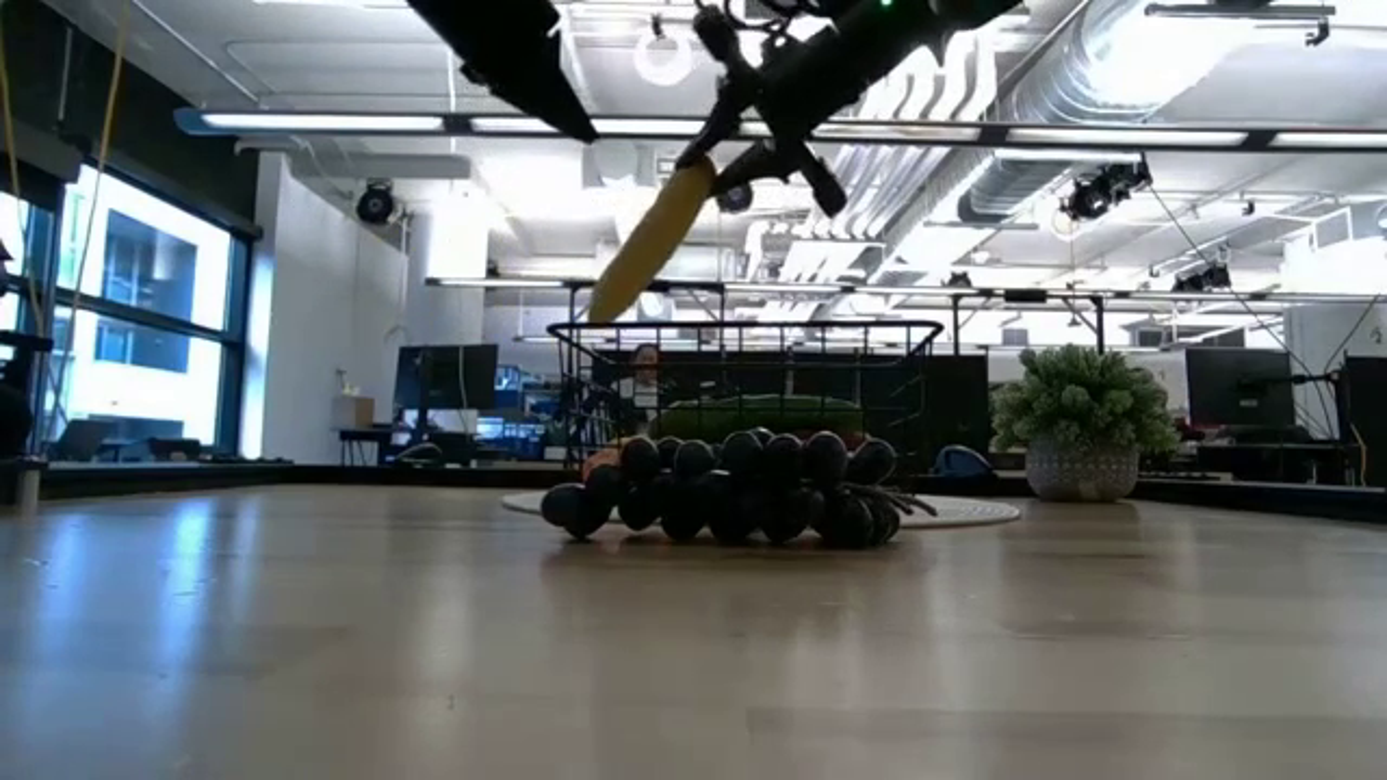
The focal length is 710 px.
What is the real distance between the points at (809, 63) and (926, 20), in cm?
8.4
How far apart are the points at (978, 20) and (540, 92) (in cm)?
32.4
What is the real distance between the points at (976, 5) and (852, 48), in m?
0.090
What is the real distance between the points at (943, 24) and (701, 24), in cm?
16.9
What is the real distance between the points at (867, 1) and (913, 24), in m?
0.037
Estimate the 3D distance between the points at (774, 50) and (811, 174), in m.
0.101
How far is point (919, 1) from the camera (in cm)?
49.6
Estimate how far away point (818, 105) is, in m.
0.532
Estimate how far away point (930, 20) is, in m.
0.493
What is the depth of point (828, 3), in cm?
54.5
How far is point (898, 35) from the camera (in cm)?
50.2
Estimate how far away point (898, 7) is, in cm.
49.4
